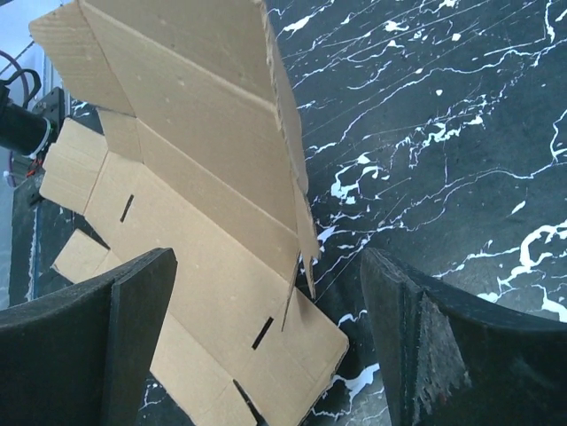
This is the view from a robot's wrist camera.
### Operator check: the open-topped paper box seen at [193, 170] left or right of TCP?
left

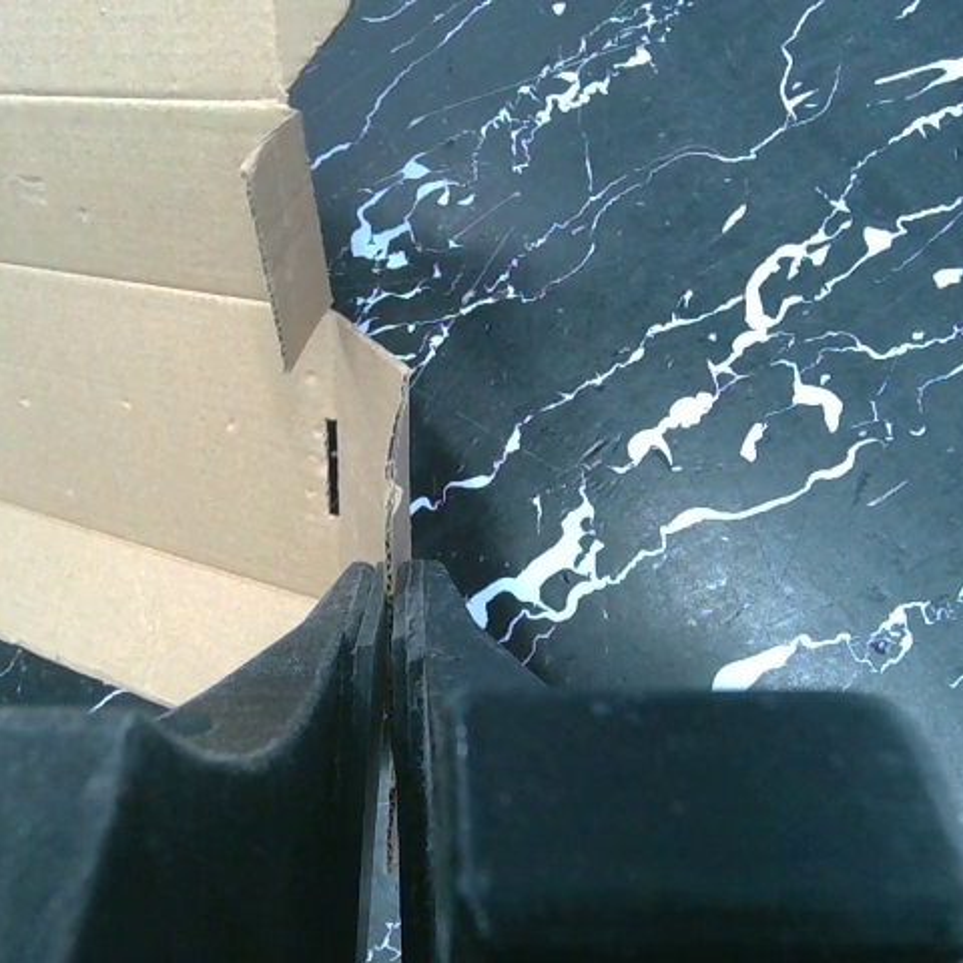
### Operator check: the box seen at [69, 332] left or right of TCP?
left

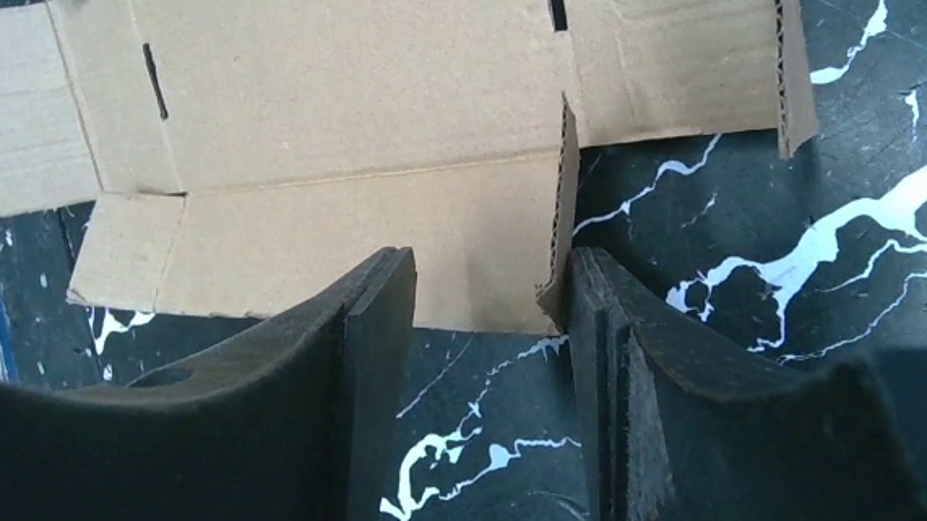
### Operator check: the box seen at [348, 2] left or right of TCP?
left

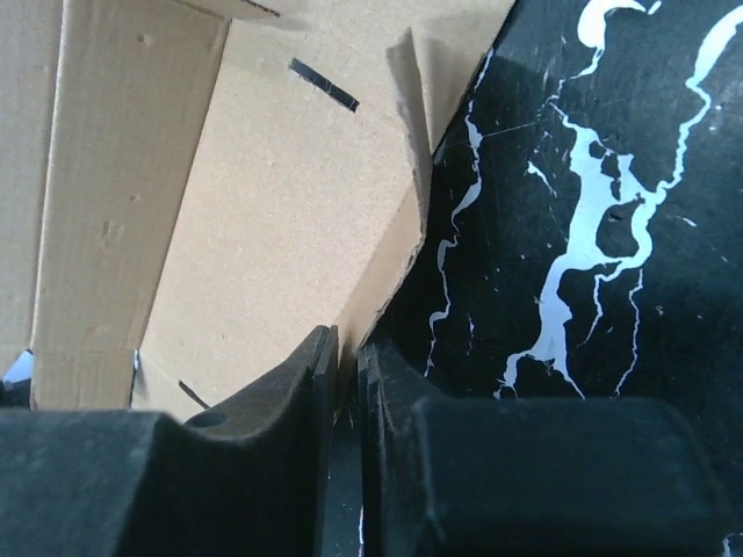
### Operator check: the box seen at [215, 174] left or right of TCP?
left

